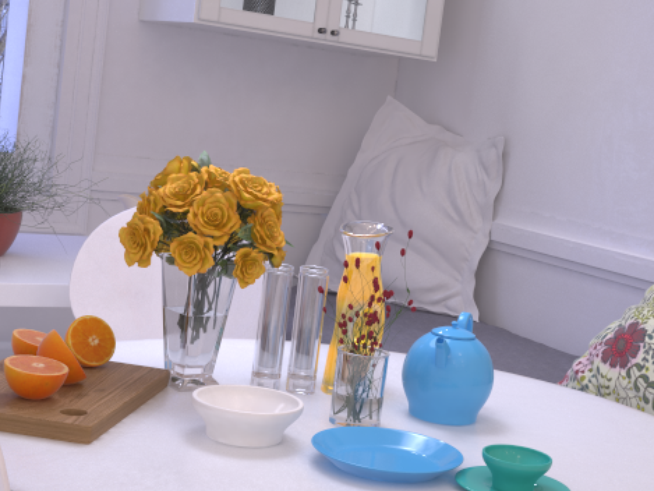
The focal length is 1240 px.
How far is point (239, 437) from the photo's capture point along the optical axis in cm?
159

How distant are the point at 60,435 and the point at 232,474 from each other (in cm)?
22

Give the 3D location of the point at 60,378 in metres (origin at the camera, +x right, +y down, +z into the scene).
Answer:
(-0.34, 0.17, 1.61)

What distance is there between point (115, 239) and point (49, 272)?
13.4 inches

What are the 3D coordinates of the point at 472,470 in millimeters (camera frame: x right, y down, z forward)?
(185, 287, 1566)

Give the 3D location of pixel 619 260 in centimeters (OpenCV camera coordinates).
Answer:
(78, 4, 325)

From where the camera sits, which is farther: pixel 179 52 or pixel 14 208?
pixel 179 52

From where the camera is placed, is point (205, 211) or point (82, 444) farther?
point (205, 211)

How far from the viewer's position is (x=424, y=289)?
3.72 m

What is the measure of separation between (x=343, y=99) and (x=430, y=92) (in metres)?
0.29

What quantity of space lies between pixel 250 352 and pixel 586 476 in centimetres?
73

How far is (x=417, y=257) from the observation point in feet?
12.4

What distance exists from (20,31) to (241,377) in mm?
2012

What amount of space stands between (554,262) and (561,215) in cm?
14

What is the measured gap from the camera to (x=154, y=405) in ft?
5.74

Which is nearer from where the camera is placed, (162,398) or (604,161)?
(162,398)

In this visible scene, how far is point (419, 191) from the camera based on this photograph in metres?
3.81

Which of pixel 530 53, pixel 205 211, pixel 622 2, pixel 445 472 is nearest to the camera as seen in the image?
pixel 445 472

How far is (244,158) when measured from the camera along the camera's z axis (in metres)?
3.98

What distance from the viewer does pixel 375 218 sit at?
152 inches

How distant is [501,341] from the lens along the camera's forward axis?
3382mm

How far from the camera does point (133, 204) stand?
10.3 feet

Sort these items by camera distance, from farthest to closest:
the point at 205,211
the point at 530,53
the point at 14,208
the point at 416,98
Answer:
the point at 416,98 > the point at 530,53 > the point at 14,208 > the point at 205,211
